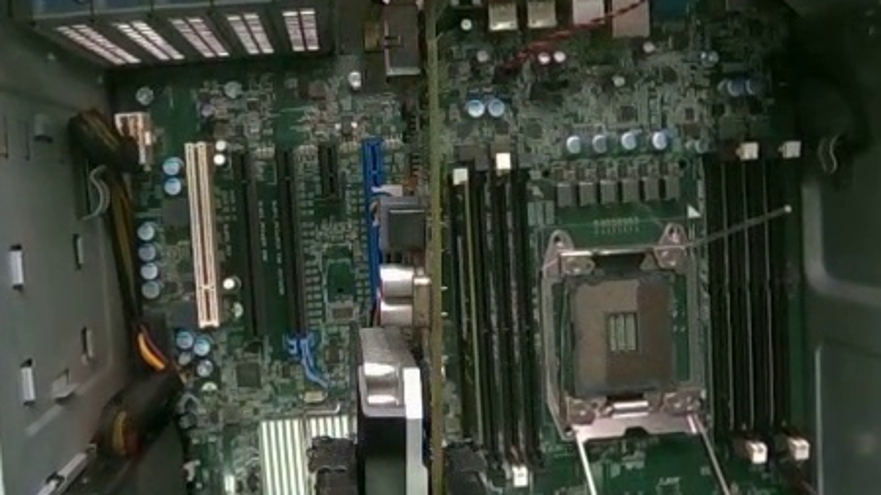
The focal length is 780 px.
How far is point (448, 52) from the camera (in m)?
0.367
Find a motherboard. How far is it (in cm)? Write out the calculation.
Pixel: (617, 232)
Opposite edges: (145, 298), (798, 274)
Size in the image = √((798 − 145)² + (298 − 274)²) = 653 px
True size ≈ 31.7 cm
Distance from the camera = focal length × true size / size in the image = 780 × 31.7 / 653 = 37.9 cm
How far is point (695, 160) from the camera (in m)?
0.372
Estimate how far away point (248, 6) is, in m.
0.267
